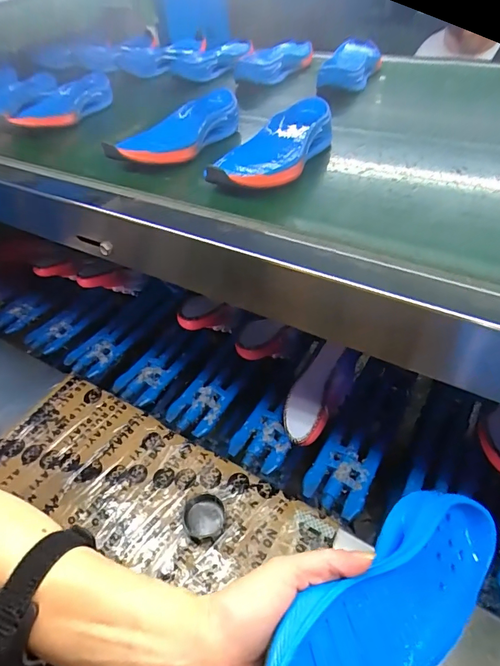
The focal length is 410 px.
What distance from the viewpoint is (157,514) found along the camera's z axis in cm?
59.9

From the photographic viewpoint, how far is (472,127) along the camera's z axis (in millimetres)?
526

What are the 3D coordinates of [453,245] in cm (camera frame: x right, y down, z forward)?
(19.2, -8.3, 39.1)

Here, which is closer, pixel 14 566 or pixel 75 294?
pixel 14 566

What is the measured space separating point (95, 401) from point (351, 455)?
454 millimetres

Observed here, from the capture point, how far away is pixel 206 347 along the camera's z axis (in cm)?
85.0

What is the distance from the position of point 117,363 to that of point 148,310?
5.82 inches

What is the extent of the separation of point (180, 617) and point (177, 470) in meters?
0.423

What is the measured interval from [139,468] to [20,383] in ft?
1.256

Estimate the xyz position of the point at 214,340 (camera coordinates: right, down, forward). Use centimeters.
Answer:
(-7.3, 1.6, 85.1)

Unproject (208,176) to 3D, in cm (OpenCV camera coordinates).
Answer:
(-4.5, -17.2, 45.5)

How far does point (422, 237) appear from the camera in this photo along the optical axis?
1.314 ft

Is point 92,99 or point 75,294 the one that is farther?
point 75,294

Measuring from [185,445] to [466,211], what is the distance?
510 mm

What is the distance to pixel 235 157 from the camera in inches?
19.24

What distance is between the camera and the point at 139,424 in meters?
0.704

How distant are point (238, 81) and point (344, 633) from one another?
81.7cm

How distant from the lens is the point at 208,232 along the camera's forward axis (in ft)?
1.343

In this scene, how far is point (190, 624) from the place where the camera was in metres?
0.221

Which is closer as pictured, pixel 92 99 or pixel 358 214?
pixel 358 214

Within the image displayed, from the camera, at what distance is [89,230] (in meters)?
0.509

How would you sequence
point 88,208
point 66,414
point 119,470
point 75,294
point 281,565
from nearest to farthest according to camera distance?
point 281,565 < point 88,208 < point 119,470 < point 66,414 < point 75,294

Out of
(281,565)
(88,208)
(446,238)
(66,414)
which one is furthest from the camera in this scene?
(66,414)
